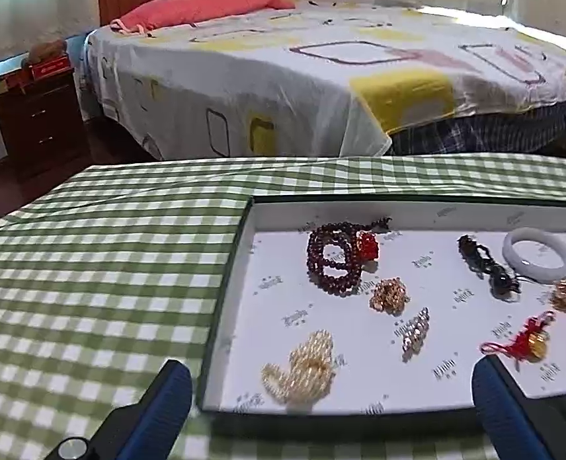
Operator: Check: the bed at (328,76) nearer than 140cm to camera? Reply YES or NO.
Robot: YES.
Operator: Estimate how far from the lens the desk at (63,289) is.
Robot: About 32.8cm.
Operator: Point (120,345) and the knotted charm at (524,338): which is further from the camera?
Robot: Point (120,345).
